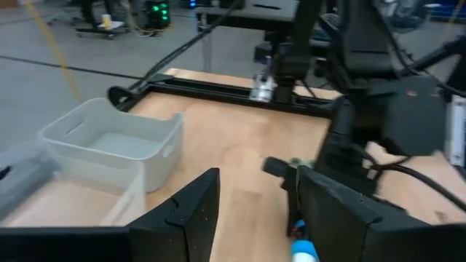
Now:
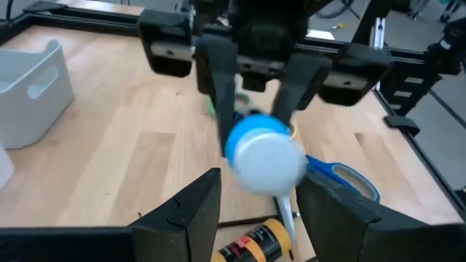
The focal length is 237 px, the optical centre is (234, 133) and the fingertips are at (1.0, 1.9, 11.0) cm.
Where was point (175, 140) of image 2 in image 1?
[262, 199]
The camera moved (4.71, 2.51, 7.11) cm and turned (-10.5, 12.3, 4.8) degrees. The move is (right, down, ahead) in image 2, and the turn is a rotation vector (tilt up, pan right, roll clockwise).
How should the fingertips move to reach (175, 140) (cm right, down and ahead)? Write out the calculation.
In image 1: (262, 199)
Lens distortion: small
Corrected for the turn = (262, 199) rotated by (10.5, -12.3, -4.8) degrees = (214, 153)
Shift in x = 214 − 175 = 39 px
Pixels from centre = 214 − 234 = -20 px
Depth = (focal length × move right − pixels from centre × move ahead) / shift = (237 × 4.71 − (-20) × 7.11) / 39 = (1116.27 − (-142.2)) / 39 = 1258.47 / 39 = 32.3 cm
Right of the camera = (x − centre x) × depth / focal length = (175 − 234) × 32.3 / 237 = -8.0 cm
Down from the camera = (y − centre y) × depth / focal length = (140 − 133) × 32.3 / 237 = 1.0 cm
From the fingertips = (right, down, depth) − fingertips = (-8.0, 1.0, 32.3) − (1.0, 1.9, 11.0) = (-9.0, -0.9, 21.3) cm
Would closing now pinch that exact spot? no
